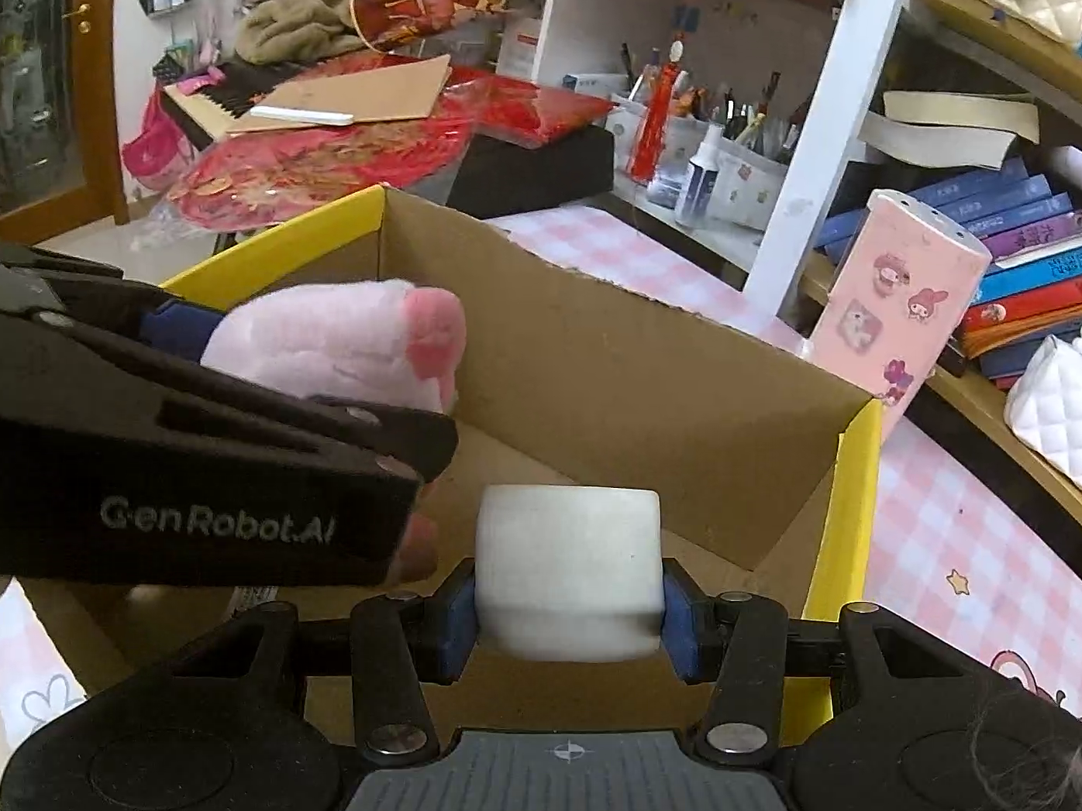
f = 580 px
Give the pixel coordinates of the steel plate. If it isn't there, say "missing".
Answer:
missing
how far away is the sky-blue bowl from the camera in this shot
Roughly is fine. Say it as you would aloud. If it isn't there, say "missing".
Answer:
missing
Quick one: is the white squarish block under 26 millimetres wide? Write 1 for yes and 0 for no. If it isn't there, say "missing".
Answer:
0
